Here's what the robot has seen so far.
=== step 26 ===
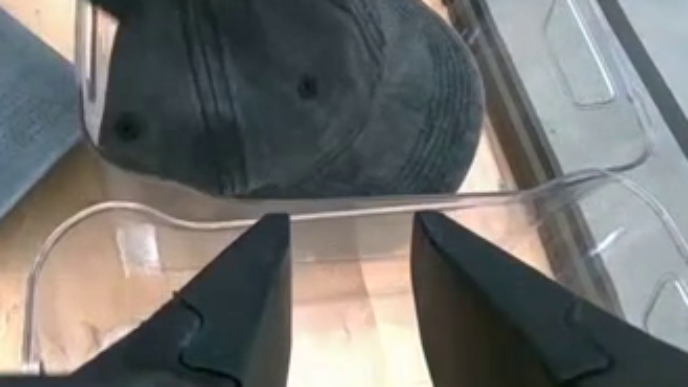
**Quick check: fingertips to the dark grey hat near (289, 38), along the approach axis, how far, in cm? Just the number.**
13.6

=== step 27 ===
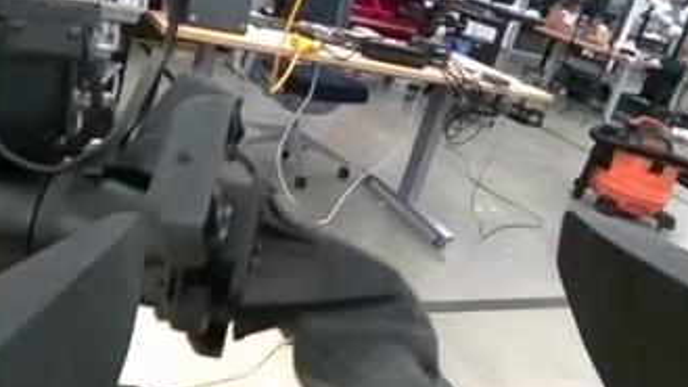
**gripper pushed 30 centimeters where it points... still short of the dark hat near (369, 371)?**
nope

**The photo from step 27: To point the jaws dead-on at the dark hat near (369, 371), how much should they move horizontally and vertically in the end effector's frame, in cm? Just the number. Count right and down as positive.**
2.5, 13.4

